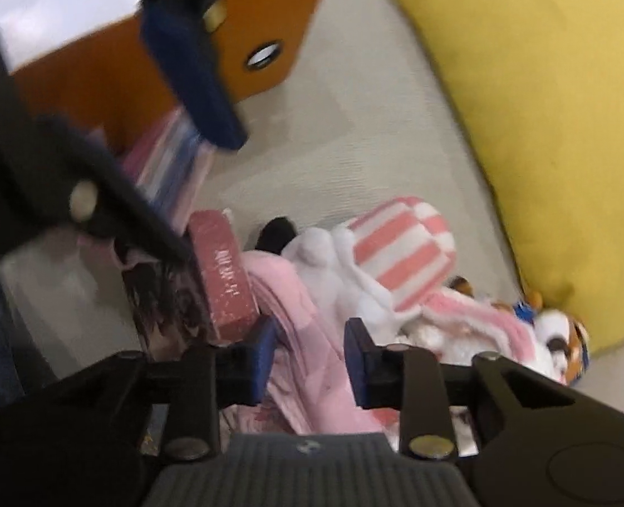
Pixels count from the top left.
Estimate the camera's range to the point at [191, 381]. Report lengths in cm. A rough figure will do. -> 8
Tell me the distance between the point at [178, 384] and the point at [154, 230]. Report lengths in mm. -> 51
